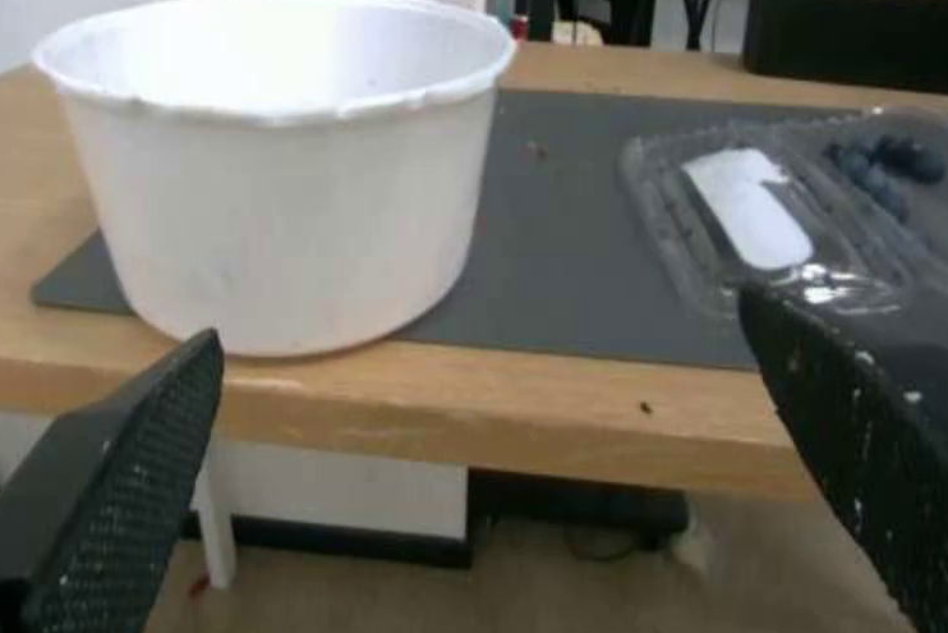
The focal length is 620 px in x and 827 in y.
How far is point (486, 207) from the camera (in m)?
0.395
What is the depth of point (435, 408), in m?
0.248
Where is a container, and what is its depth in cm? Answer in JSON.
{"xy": [282, 143], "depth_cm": 21.4}
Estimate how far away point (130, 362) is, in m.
0.266
